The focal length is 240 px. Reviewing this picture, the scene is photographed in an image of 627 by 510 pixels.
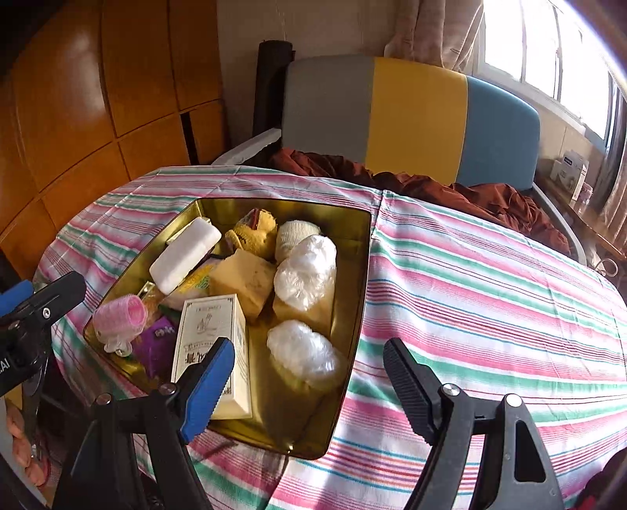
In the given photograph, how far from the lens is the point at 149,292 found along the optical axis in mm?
250

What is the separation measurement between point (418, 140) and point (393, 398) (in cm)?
91.4

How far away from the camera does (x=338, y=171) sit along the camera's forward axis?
0.557 metres

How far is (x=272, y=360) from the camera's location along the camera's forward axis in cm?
22.0

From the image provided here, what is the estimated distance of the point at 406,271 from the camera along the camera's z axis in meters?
0.297

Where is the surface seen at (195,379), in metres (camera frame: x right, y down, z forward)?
(-0.042, 0.039, 0.076)

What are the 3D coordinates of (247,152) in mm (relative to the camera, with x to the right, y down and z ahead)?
(-215, -427, 753)

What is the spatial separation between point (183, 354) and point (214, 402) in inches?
3.82

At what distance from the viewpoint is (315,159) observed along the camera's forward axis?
590mm

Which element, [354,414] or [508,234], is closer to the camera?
[354,414]

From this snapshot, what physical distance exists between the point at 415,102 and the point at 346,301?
2.875 ft

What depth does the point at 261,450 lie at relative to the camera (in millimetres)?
158

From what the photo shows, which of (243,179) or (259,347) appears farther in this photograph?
(243,179)

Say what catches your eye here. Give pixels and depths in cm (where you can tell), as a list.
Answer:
- round table [490, 283]: 28.1 cm
- white foam block [184, 255]: 25.2 cm
- gold tin box [355, 274]: 29.4 cm
- pink hair roller [119, 316]: 19.1 cm
- rust-red cloth [451, 189]
- cream carton [212, 341]

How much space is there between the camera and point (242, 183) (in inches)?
19.23

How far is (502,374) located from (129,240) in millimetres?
636

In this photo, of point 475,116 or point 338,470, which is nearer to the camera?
point 338,470

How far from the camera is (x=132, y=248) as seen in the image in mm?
361
